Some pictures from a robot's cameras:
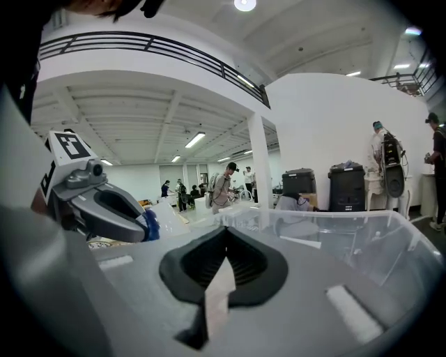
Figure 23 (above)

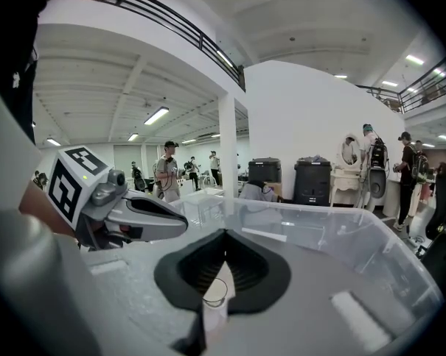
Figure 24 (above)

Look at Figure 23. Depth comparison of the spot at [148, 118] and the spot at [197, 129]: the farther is the spot at [197, 129].
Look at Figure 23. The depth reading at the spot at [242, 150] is 15.5 feet.
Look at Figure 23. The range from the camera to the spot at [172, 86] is 3.5 feet.
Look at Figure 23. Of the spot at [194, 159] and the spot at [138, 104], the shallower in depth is the spot at [138, 104].
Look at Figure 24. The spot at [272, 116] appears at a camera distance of 7.2 feet.
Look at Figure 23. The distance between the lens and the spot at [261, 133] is 6.5 feet.
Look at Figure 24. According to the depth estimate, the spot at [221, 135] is 6.5 feet from the camera.
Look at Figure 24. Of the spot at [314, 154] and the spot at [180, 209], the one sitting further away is the spot at [314, 154].
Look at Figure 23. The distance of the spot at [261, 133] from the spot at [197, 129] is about 6.0 feet.
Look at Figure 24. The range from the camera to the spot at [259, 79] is 7.0 feet.
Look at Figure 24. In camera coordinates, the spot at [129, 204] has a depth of 0.4 feet.
